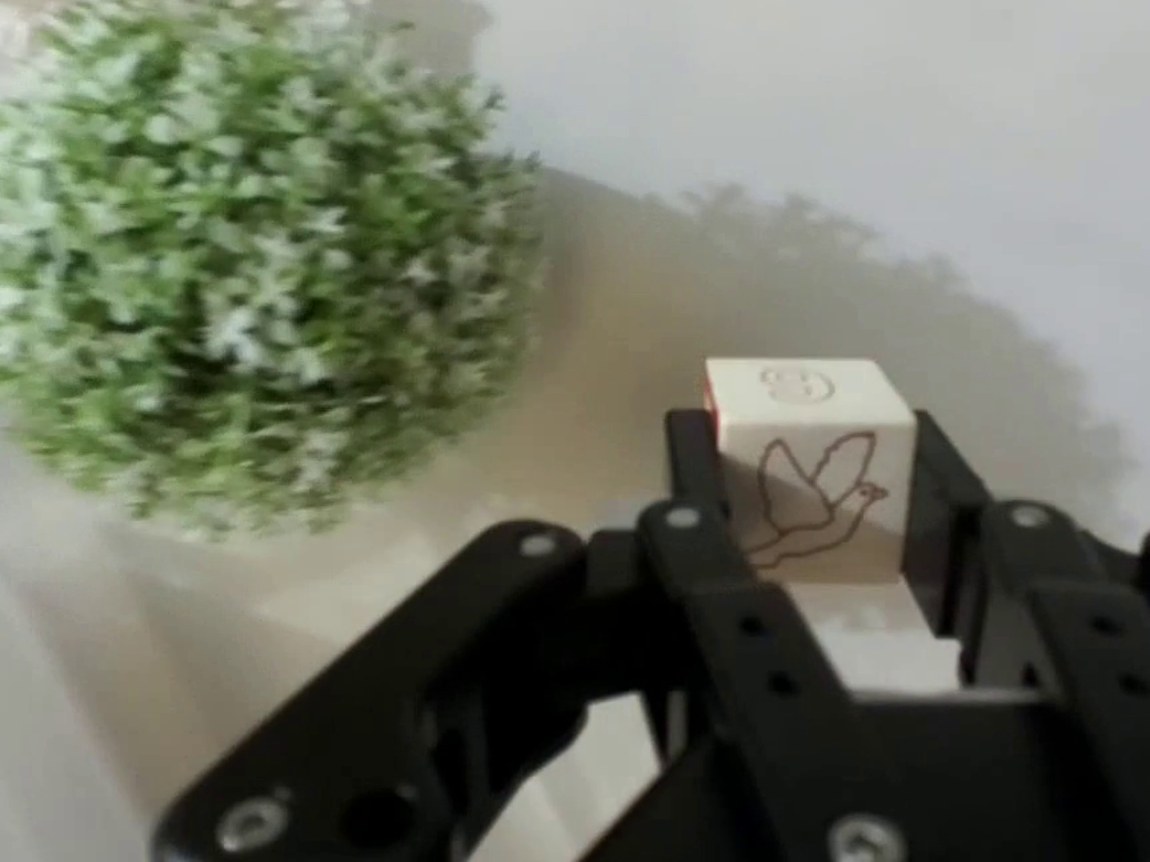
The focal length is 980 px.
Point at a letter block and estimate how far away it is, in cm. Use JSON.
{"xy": [813, 488], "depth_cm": 15.2}
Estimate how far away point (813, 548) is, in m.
0.155
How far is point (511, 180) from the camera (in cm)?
21.2
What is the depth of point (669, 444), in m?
0.156
